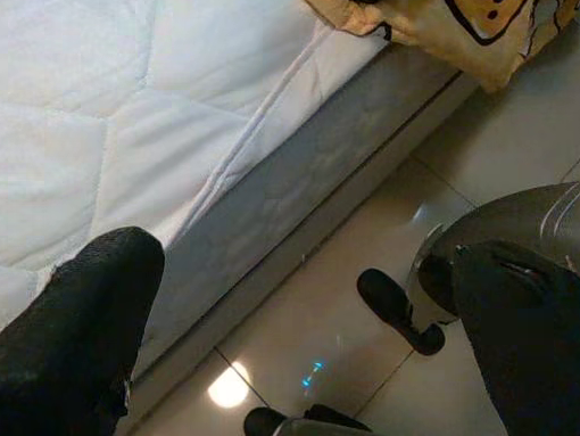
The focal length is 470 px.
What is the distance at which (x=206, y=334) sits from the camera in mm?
620

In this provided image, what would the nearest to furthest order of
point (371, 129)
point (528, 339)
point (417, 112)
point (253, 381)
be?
point (528, 339)
point (371, 129)
point (417, 112)
point (253, 381)

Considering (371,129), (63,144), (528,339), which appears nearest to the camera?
(528,339)

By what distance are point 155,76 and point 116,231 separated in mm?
245

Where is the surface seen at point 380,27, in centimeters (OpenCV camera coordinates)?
(7.1, -15.0, 37.2)

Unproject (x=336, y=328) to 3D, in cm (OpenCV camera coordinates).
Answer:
(8.0, 19.4, 82.4)

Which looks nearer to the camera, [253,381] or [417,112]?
[417,112]

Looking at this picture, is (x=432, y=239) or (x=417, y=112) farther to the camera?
(x=417, y=112)

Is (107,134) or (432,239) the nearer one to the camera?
(107,134)

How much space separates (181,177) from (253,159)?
0.059 meters

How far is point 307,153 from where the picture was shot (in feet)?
1.373

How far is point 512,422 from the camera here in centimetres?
8.0

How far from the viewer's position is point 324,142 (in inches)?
16.94

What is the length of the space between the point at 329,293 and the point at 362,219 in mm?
153

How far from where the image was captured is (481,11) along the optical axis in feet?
1.315

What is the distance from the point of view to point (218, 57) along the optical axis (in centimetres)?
32.2

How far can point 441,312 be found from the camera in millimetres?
566

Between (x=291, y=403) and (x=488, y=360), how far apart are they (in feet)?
2.472

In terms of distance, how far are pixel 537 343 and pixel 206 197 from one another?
0.287m

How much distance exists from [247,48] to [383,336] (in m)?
0.625

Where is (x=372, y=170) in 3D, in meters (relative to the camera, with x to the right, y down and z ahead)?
(0.115, -0.066, 0.663)

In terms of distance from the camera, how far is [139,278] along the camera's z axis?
0.283 ft

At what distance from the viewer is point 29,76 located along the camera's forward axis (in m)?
0.299
